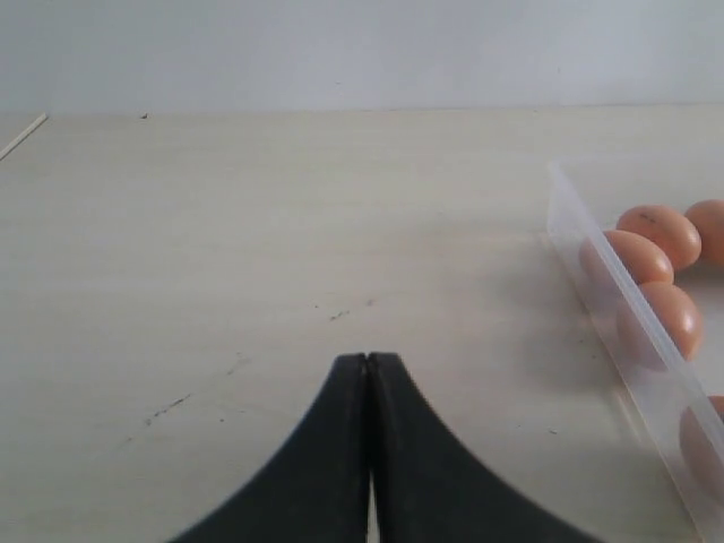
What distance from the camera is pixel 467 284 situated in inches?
15.57

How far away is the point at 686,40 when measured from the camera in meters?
0.633

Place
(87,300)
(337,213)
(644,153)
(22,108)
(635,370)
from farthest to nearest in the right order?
(22,108), (644,153), (337,213), (87,300), (635,370)

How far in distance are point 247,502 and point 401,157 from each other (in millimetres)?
512

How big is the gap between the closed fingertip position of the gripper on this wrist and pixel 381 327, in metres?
0.243

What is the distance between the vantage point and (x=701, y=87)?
66.7 cm

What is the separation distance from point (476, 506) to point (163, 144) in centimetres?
59.1

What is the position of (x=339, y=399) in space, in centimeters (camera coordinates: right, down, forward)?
(-0.3, 2.6, 9.5)

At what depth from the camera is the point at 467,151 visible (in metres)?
0.574

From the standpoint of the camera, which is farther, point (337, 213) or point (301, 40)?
point (301, 40)

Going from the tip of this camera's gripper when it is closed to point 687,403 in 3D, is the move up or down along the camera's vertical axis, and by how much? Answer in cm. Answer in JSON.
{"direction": "down", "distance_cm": 3.8}

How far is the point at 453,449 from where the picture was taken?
0.081 metres

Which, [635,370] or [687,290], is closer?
[635,370]

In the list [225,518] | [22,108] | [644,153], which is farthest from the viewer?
[22,108]

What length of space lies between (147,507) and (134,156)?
0.395 metres

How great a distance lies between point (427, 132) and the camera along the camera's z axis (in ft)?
2.005

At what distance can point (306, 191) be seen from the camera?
50.6 centimetres

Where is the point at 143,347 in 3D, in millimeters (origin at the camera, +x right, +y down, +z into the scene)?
(-135, 63, 349)

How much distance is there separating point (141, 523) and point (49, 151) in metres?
0.452

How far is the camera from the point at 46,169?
1.796 feet

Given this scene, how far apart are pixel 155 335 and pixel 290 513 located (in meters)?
0.320

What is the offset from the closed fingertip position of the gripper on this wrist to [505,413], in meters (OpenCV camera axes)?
(0.078, 0.060, 0.187)

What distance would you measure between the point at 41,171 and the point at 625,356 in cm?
52.8

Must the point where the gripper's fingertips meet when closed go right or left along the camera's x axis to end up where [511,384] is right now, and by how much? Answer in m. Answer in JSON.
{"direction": "right", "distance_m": 0.086}

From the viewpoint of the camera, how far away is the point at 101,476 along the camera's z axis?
10.98 inches

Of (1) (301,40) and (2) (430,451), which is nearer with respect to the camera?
(2) (430,451)

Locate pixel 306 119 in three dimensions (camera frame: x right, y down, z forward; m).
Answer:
(-0.063, -0.148, 0.647)
